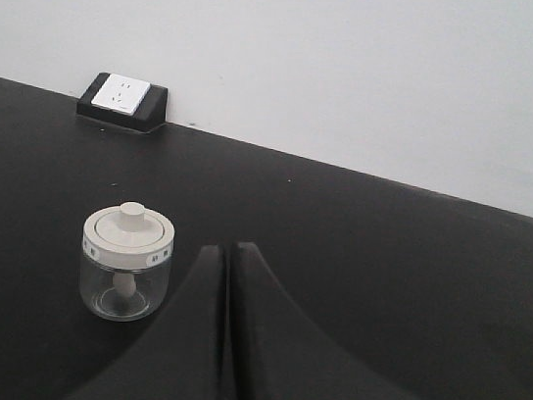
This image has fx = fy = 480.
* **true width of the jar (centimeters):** 7.7
